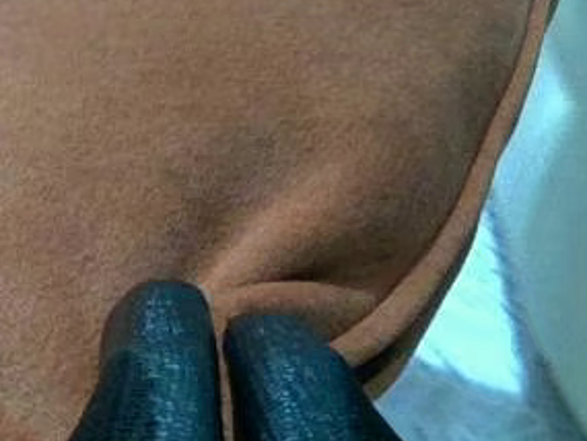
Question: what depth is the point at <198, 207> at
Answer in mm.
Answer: Its depth is about 117 mm.

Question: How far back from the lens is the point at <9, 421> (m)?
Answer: Approximately 0.097 m.

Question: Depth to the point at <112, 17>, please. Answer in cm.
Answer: I'd estimate 13.3 cm.

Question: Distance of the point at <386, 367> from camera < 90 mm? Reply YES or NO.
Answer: NO.

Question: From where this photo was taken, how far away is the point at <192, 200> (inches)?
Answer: 4.6 in from the camera.

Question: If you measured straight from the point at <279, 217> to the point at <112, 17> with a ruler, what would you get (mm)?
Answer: Just about 44 mm.

